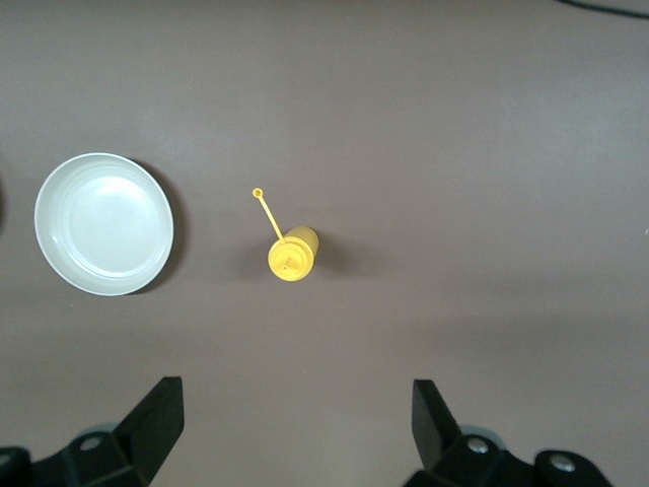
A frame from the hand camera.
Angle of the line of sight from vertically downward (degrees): 8
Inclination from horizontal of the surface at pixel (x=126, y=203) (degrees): 1
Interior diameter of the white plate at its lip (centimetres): 18.5
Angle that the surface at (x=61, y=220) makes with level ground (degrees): 20
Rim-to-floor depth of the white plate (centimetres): 1.9
